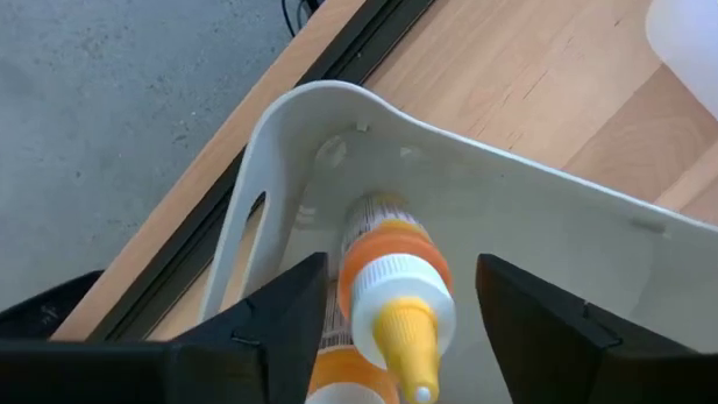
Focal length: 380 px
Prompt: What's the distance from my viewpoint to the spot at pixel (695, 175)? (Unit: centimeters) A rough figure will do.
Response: 18 centimetres

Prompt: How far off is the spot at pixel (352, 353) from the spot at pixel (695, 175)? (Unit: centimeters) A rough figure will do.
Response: 19 centimetres

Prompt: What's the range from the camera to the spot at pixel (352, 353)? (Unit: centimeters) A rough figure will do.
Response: 12 centimetres

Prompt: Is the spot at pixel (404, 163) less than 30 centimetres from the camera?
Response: Yes

